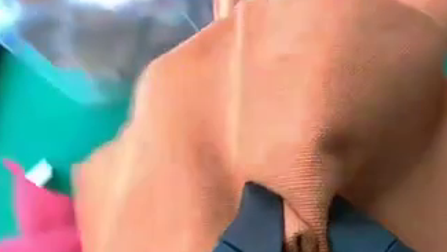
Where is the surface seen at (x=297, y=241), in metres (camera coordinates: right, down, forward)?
(0.014, 0.022, 0.085)

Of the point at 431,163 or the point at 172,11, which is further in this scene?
the point at 172,11

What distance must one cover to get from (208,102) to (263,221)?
0.200 feet

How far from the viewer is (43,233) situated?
38.2cm

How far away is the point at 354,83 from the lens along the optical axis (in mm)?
104

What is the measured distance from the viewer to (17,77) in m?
0.556

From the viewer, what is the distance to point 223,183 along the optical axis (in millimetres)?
122

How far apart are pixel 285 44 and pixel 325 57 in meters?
0.014

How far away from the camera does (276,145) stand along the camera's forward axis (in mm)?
103

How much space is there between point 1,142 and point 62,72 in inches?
5.71

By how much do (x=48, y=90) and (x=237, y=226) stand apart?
0.488 metres

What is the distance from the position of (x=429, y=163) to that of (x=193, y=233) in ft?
0.224

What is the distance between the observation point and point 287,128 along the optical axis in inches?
4.07

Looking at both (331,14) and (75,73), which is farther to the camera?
(75,73)

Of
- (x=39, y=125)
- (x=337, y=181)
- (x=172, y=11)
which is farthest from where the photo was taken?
(x=39, y=125)

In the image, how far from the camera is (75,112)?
19.08 inches

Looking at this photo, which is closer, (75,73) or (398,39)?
(398,39)

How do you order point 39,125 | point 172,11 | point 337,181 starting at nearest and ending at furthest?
1. point 337,181
2. point 172,11
3. point 39,125

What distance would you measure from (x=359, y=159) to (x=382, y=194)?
0.63 inches

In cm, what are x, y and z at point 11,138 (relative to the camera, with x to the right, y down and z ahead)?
(-23.0, 1.4, 49.8)

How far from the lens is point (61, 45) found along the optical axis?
37.7 centimetres

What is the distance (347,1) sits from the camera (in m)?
0.113

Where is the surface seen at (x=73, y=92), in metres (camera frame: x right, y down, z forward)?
(-0.148, -0.033, 0.450)
